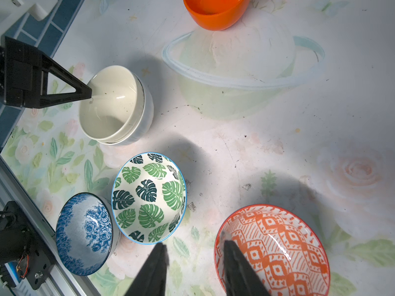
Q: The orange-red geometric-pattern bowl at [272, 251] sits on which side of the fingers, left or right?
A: Right.
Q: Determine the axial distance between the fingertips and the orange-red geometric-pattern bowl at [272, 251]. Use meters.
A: 0.084 meters.
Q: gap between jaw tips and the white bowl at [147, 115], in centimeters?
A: 21.0 centimeters.
